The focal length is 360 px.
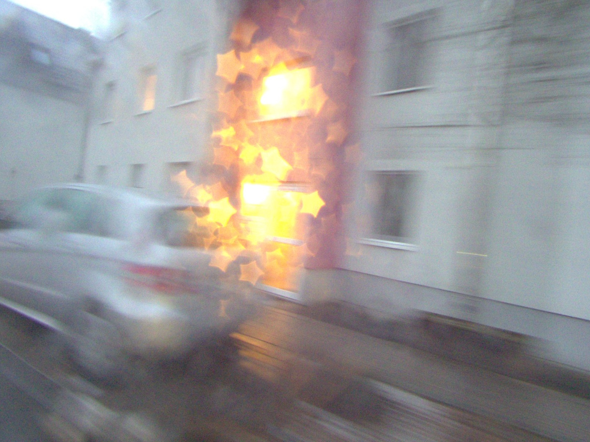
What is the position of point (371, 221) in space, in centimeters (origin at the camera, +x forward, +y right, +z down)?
(699, 150, 1)

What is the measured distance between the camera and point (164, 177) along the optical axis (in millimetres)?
9616

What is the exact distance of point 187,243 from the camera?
3.20 m

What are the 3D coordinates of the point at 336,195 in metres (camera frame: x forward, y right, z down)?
(6.92, 0.80, -0.48)

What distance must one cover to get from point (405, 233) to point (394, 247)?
32cm

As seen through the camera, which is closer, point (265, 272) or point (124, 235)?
point (124, 235)

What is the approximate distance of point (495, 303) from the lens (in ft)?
17.3

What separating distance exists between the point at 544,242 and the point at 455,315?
5.44 feet

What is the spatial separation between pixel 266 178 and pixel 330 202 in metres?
1.59

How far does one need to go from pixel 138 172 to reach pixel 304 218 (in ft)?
21.6

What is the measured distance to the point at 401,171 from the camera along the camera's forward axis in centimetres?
657

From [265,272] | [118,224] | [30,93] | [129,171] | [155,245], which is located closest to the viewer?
[155,245]

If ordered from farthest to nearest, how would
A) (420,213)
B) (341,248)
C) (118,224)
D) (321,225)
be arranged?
1. (341,248)
2. (321,225)
3. (420,213)
4. (118,224)

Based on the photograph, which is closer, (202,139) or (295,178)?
(295,178)

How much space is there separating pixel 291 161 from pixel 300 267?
6.56 feet

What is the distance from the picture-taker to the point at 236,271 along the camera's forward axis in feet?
11.6

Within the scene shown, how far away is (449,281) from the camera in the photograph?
5.73 meters

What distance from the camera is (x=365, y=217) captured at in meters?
6.96

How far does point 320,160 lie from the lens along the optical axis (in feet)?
21.8

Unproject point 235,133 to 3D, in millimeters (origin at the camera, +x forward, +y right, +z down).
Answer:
(8161, -1318, -1851)

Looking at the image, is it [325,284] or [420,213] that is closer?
[420,213]

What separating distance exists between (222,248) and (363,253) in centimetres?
408

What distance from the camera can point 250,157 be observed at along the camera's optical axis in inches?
315
